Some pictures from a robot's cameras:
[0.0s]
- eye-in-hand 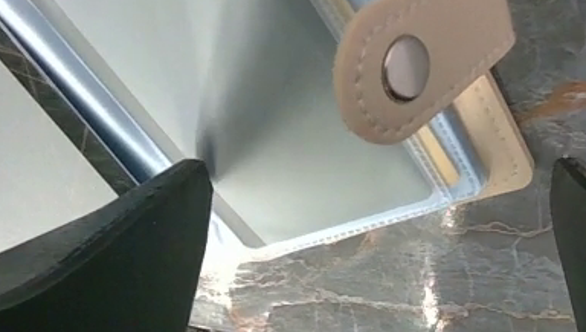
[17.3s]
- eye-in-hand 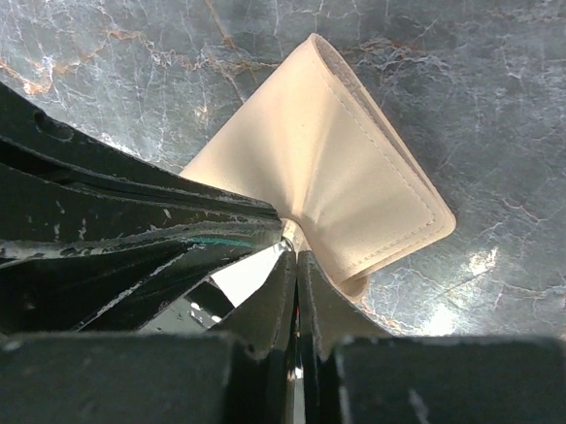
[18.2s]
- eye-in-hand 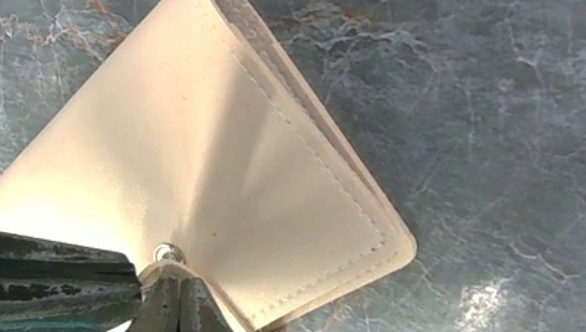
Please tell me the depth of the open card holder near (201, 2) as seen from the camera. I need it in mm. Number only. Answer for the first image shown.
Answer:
132
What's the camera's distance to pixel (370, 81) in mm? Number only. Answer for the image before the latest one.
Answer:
137
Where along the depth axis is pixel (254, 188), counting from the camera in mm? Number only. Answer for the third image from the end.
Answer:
164
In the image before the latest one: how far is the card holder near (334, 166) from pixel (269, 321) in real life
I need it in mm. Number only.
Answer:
70
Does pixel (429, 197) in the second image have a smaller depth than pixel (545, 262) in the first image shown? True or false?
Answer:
True
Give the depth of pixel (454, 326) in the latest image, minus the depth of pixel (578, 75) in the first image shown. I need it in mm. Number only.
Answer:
22
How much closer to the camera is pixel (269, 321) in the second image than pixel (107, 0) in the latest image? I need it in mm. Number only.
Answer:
73
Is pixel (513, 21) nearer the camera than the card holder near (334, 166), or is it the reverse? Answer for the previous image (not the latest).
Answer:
pixel (513, 21)
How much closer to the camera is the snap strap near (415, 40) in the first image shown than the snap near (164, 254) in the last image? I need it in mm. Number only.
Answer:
47
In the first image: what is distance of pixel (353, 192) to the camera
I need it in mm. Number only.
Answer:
159
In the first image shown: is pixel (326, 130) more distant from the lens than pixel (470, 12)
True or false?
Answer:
True
